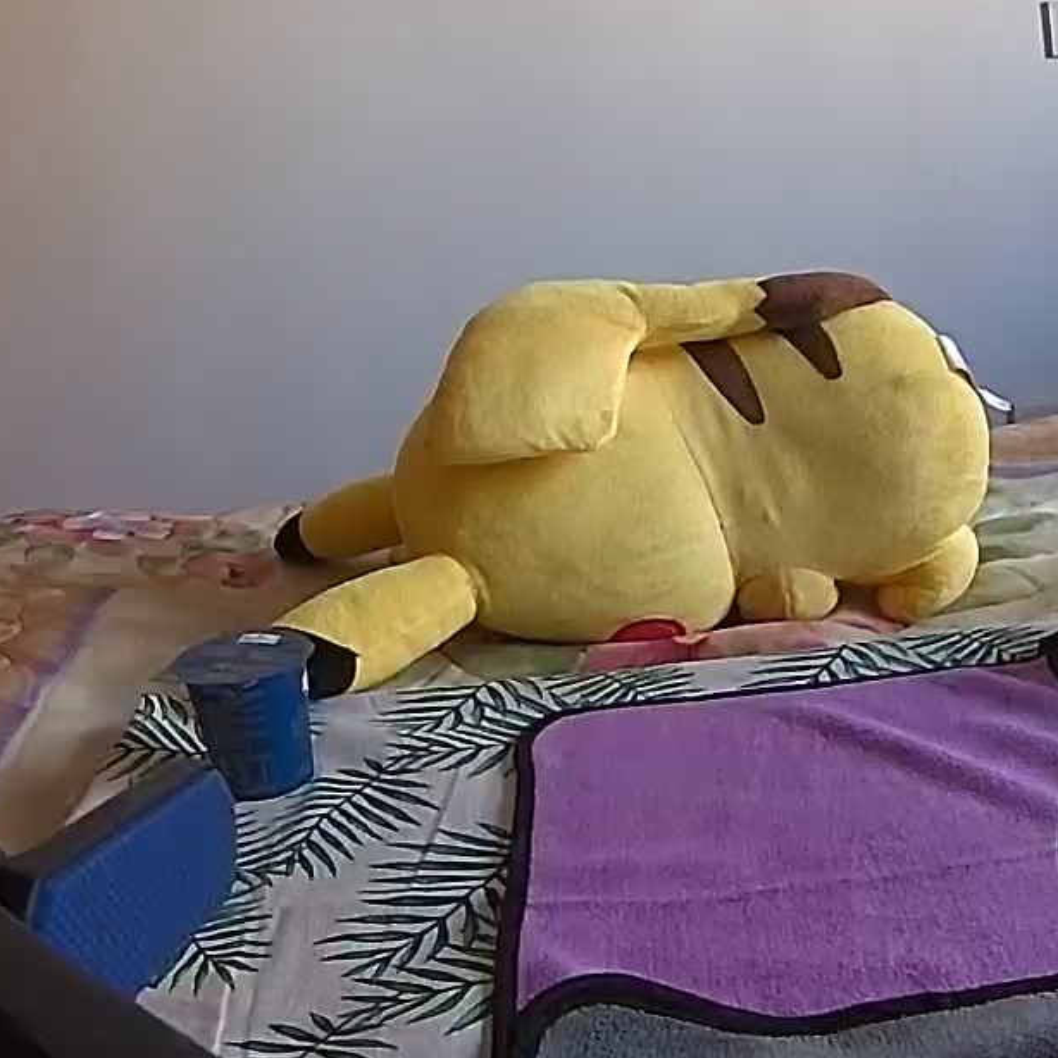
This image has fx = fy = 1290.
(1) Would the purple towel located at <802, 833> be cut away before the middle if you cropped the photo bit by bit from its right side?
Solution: yes
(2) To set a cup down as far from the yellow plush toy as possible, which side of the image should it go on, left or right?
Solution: left
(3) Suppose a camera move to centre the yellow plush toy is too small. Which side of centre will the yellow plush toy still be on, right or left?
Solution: right
